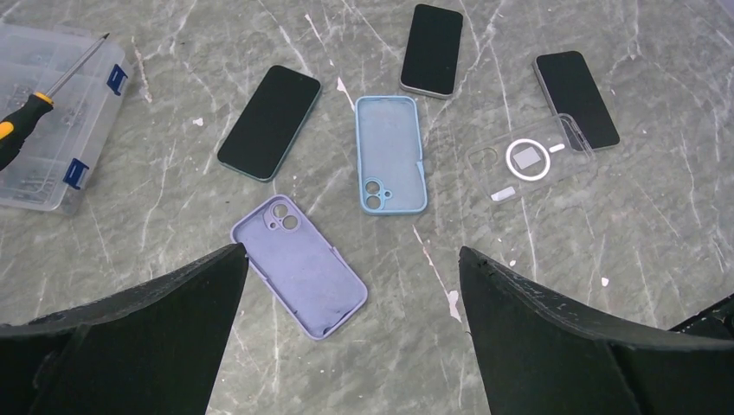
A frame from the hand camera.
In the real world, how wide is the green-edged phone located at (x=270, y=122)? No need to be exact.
7 centimeters.

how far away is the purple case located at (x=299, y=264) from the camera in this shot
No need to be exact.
40 centimeters.

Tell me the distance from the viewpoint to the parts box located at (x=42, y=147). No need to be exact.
38 centimeters.

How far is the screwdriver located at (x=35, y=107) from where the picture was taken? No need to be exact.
37 centimeters.

